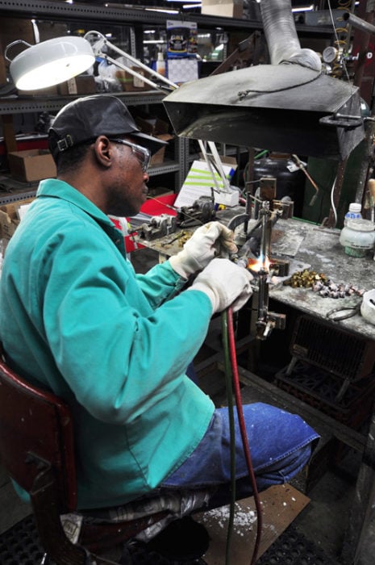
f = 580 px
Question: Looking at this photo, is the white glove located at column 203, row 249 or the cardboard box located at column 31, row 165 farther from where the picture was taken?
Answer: cardboard box

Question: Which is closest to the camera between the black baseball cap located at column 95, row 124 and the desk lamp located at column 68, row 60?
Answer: black baseball cap

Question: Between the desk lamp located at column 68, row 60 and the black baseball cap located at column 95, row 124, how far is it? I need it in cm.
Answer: 48.9

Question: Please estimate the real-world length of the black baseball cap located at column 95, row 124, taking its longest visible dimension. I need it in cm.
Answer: 26.8

